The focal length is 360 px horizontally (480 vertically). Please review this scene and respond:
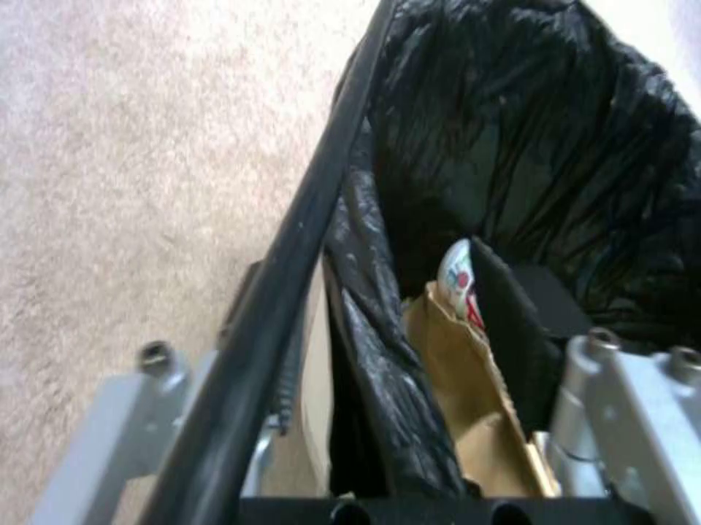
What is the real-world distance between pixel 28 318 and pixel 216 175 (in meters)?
0.20

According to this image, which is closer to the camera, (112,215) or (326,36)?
(112,215)

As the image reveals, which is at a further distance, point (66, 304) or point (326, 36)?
point (326, 36)

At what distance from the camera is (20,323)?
306mm

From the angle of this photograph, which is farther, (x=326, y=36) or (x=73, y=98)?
(x=326, y=36)

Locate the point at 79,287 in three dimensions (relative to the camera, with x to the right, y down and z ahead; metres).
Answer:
(-0.250, 0.015, 0.327)

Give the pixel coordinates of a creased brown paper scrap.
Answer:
(467, 408)

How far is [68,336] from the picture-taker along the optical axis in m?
0.31

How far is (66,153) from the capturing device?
36.2 cm

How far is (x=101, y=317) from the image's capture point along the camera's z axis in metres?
0.32

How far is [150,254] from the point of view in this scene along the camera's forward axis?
13.90 inches

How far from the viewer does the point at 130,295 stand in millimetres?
336

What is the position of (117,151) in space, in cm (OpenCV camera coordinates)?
(-24.7, -9.2, 37.8)

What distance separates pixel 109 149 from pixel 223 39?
186 mm

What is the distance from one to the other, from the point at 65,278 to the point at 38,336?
0.141 feet

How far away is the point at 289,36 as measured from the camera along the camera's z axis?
19.90 inches

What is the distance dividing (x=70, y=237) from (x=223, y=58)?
24.1 cm

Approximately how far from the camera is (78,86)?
0.39m
